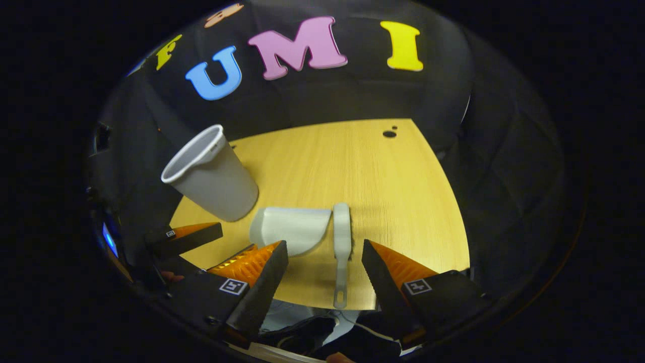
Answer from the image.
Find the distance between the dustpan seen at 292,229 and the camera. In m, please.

Around 0.381m

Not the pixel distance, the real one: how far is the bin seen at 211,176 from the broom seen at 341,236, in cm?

Around 31.3cm

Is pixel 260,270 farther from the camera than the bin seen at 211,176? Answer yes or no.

No

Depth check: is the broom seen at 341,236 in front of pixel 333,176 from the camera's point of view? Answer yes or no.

Yes

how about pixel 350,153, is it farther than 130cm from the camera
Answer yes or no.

No

